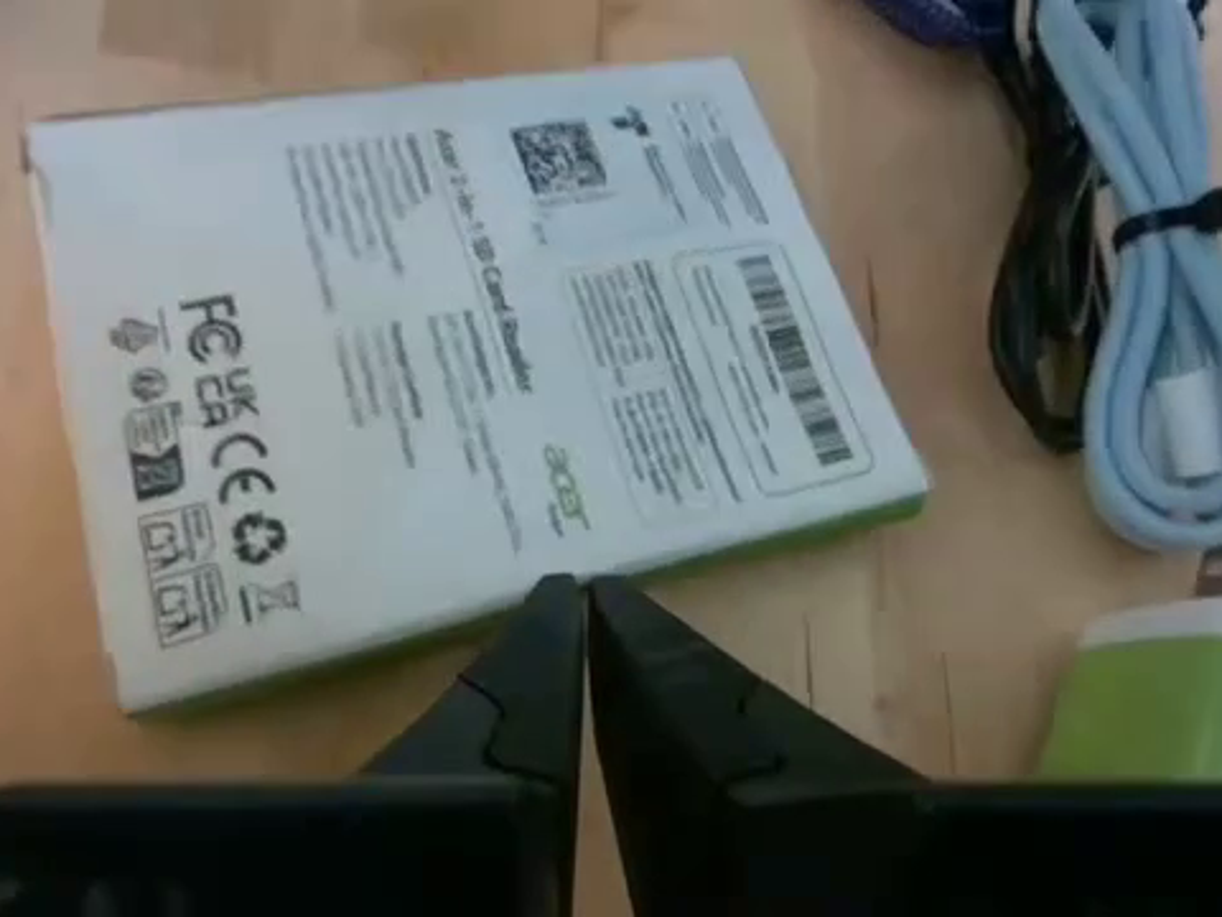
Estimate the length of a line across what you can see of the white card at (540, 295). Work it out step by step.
Real size ~ 11.3 cm
Edges: (68, 424), (807, 223)
Apparent size = sqrt((807 - 68)**2 + (424 - 223)**2) = 766 px
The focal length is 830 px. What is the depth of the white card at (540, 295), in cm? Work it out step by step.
Depth = focal length * real size / apparent size = 830 * 11.3 / 766 = 12.2 cm
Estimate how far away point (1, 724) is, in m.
0.10
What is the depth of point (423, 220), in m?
0.12
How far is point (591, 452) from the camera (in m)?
0.12
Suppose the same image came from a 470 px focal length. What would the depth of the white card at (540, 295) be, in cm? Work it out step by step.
Depth = focal length * real size / apparent size = 470 * 11.3 / 766 = 6.9 cm
